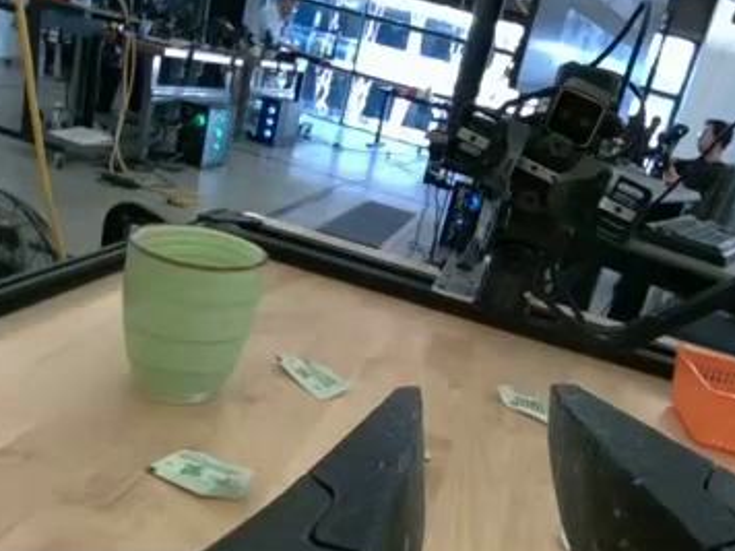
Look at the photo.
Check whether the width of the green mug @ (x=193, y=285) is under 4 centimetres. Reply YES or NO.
NO.
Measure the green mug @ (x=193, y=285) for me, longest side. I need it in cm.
12.2 centimetres, roughly.
